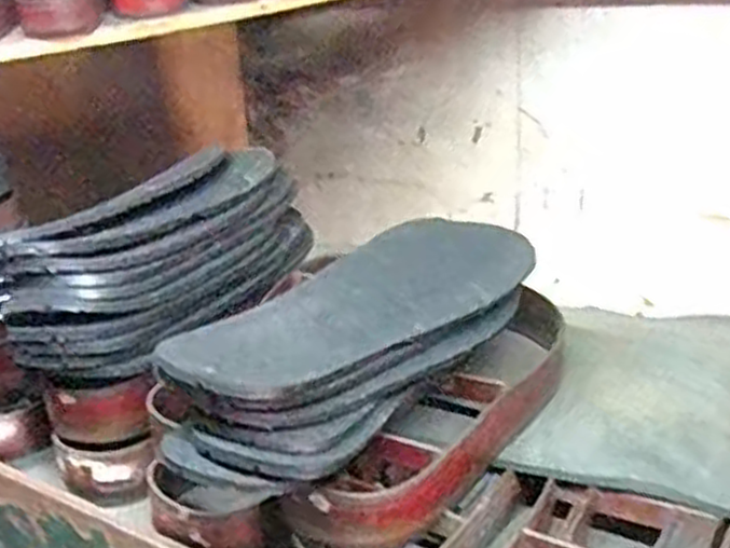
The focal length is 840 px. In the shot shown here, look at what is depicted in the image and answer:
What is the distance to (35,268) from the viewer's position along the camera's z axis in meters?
0.506

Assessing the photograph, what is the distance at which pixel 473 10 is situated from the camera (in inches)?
61.38

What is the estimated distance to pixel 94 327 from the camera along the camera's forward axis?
0.513 m

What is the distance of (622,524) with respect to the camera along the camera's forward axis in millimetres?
466

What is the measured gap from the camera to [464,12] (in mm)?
1576

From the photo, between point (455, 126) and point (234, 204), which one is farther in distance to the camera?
point (455, 126)

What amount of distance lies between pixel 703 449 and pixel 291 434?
0.845ft

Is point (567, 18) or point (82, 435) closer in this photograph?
point (82, 435)

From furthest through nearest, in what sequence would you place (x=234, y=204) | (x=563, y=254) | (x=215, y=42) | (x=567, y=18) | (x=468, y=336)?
(x=215, y=42) → (x=563, y=254) → (x=567, y=18) → (x=234, y=204) → (x=468, y=336)

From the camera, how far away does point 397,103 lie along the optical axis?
175.4cm

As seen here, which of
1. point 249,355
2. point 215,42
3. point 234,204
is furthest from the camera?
point 215,42

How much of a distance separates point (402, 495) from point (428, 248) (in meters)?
0.203

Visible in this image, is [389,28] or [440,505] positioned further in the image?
[389,28]

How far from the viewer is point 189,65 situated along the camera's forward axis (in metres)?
1.837

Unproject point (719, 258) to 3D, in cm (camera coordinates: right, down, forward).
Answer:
(63.2, -2.8, 151.5)

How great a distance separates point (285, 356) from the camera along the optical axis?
0.449m

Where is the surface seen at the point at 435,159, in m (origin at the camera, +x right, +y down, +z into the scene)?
(0.145, -0.239, 1.746)

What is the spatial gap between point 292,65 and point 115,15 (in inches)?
38.03

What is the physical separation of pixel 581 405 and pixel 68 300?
337 millimetres

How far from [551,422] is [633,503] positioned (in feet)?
0.280

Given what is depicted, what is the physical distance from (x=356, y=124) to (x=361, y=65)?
0.130m

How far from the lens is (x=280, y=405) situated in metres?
0.417

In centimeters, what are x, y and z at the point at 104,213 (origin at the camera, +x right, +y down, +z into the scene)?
(-18.2, -4.3, 58.1)
